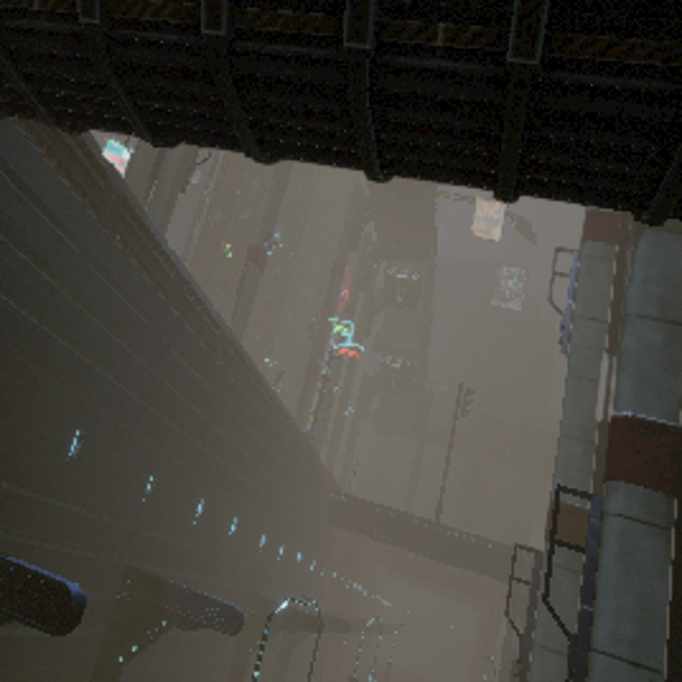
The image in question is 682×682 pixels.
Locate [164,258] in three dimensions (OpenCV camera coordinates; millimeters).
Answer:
(-5268, -2443, 23816)

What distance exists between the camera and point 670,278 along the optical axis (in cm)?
1621

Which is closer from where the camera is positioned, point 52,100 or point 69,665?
point 52,100

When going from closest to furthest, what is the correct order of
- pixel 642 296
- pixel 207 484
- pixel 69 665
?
pixel 642 296
pixel 69 665
pixel 207 484

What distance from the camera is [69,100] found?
29.1 feet

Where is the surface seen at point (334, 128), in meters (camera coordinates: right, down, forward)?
(-0.07, -2.13, 8.06)

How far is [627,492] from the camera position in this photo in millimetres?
15247

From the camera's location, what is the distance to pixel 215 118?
338 inches

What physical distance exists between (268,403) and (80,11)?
3371 cm

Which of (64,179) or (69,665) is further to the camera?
(69,665)

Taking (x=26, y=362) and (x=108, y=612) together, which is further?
(x=108, y=612)

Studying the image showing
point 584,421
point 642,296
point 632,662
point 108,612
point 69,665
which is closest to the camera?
point 632,662

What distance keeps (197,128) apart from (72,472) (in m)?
14.0

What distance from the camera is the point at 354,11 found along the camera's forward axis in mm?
6680

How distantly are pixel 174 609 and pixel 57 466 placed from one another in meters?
6.94

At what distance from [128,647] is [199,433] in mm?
7167

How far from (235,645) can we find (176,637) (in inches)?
401

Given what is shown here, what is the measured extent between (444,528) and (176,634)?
31.3 metres

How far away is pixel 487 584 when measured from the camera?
91.9 metres

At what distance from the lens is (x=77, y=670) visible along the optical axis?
23.8 metres

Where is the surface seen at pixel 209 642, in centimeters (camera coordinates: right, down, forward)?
(-578, 1202, 3671)

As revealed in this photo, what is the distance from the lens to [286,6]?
6.95 meters

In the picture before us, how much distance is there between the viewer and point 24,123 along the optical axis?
49.4 ft
